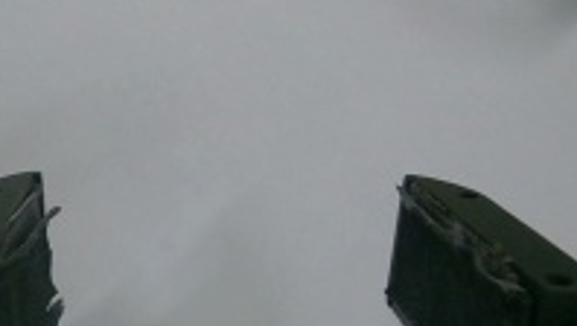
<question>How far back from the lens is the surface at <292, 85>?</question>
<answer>Approx. 191 mm</answer>
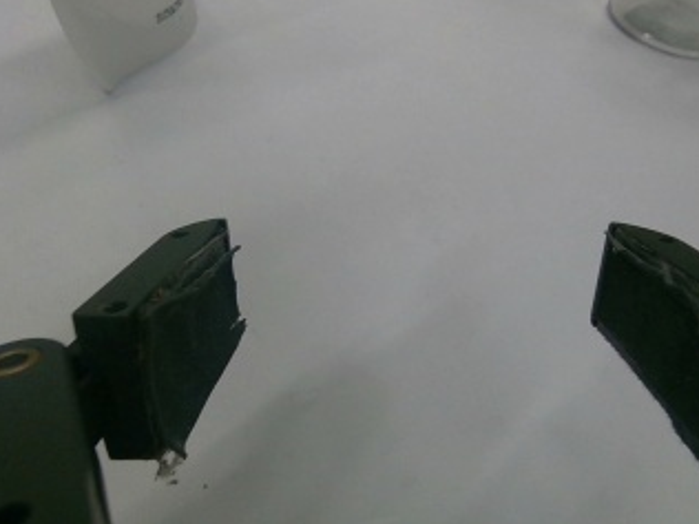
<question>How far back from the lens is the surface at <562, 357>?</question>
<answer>Approx. 149 mm</answer>
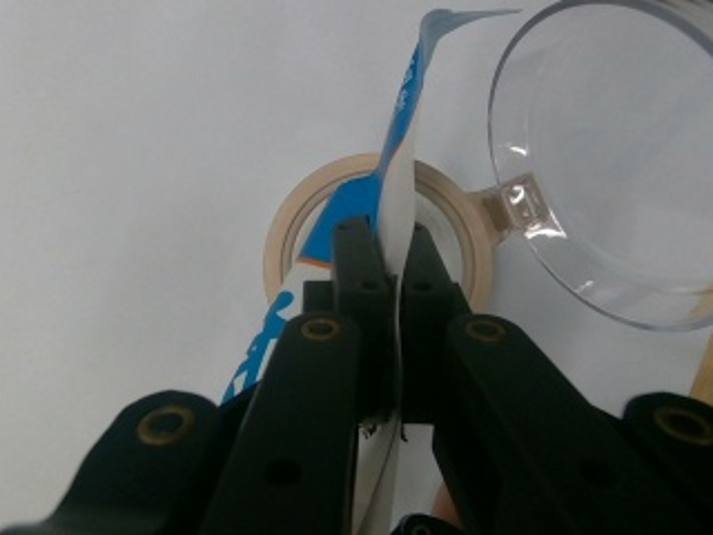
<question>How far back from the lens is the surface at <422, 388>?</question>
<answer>Approx. 89 mm</answer>
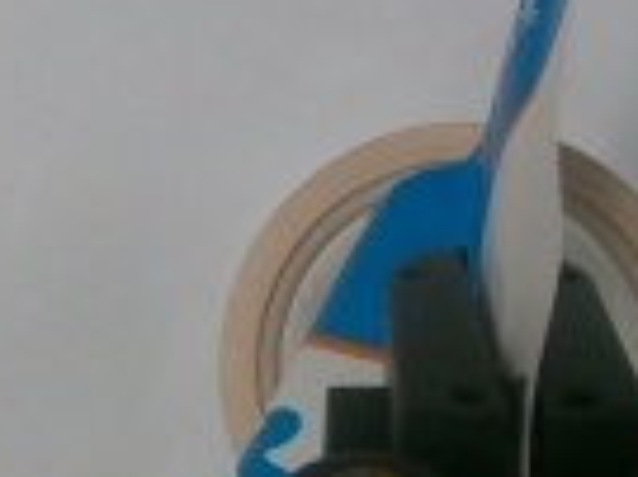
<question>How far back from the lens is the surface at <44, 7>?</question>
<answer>Approx. 273 mm</answer>
